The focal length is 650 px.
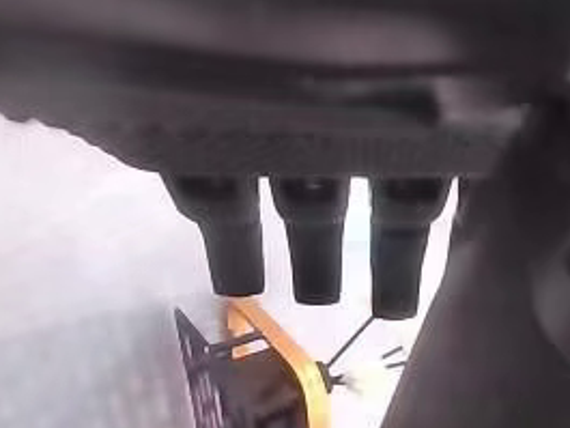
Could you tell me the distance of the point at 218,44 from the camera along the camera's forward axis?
0.063 meters

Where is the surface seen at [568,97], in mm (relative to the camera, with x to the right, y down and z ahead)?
(25, -10, 55)

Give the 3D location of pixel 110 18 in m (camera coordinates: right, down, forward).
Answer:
(-0.014, -0.016, 0.062)

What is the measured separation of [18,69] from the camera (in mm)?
65

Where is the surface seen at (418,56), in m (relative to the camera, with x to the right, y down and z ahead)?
(0.012, -0.013, 0.058)

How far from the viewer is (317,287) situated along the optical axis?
6.32 inches

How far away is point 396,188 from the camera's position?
0.411 feet

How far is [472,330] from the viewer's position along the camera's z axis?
0.196ft

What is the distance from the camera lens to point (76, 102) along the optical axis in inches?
2.70

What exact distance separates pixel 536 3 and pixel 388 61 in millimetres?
13

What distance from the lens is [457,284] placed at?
62 millimetres

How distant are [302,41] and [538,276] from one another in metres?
0.029

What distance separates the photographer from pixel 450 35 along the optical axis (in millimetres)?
56

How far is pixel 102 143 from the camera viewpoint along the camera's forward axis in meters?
0.077
